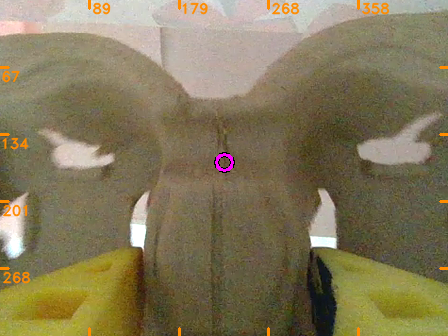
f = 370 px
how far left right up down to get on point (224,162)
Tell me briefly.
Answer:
Correction is 0.0 cm left and 3.3 cm up.
